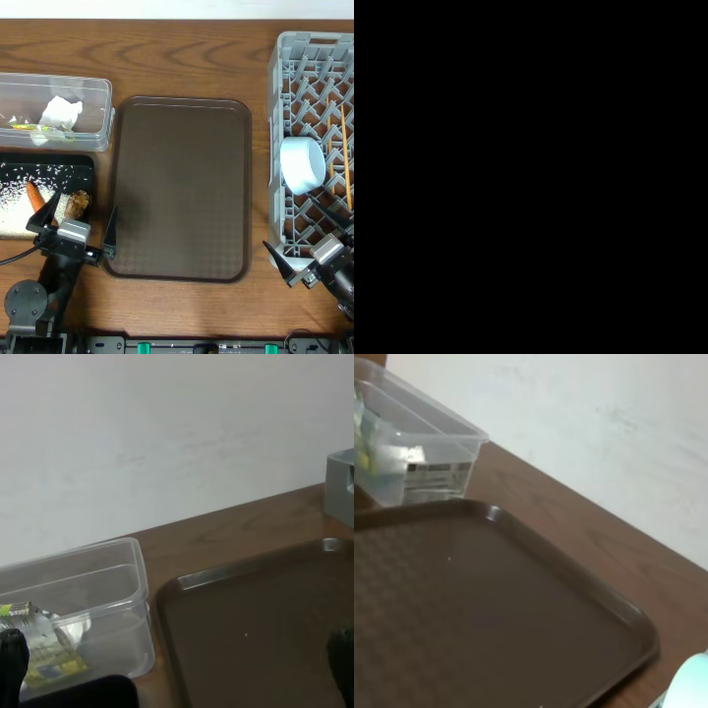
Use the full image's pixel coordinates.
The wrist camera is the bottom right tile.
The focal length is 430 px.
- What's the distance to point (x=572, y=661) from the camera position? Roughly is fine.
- The distance from the camera to point (x=572, y=661) is 0.36 m.
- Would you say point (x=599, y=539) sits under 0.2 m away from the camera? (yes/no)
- No
